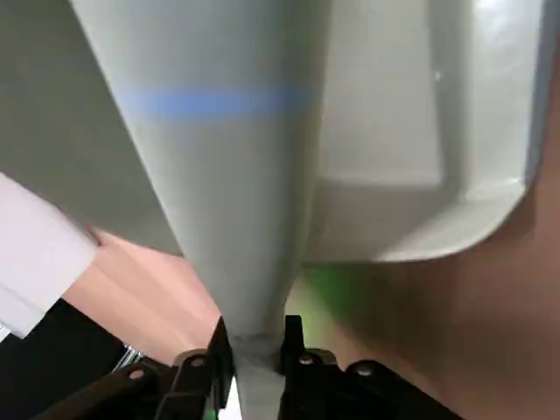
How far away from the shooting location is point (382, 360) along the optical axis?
29.2cm

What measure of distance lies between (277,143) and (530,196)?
110mm

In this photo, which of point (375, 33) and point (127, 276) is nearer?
point (375, 33)

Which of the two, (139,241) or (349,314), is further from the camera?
(349,314)

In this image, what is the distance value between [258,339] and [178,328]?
510 millimetres

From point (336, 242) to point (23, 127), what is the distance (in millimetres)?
147

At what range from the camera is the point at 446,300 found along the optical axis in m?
0.195

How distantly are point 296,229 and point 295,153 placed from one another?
0.024 meters

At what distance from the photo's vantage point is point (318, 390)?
88 mm

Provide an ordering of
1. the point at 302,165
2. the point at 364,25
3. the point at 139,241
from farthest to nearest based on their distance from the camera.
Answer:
the point at 139,241
the point at 364,25
the point at 302,165

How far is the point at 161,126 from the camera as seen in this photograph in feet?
0.221

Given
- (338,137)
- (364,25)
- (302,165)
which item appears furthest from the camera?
(338,137)

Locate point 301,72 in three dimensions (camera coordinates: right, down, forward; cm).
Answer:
(0.4, -2.7, 6.5)

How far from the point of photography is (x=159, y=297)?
491 millimetres

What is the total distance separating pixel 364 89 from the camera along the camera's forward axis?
0.122m

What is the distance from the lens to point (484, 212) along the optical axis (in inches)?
4.99

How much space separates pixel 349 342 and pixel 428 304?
0.366 ft

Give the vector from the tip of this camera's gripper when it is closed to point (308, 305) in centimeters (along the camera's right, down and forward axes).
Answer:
(3.1, 2.3, 12.2)

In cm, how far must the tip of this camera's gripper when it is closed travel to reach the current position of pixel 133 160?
10.1

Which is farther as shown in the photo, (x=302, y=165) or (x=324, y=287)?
(x=324, y=287)

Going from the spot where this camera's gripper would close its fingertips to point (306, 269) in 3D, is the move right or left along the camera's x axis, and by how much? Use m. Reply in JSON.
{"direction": "right", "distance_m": 0.026}

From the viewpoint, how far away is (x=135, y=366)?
107mm

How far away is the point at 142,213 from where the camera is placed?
0.581 feet

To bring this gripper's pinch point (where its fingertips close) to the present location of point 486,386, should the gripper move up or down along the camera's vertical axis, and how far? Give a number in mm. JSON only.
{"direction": "down", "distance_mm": 74}

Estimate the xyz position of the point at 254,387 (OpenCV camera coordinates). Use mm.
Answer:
(-11, 72, 137)

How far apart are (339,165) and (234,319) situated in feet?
0.263

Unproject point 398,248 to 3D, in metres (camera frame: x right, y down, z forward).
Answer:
(0.048, 0.015, 0.138)
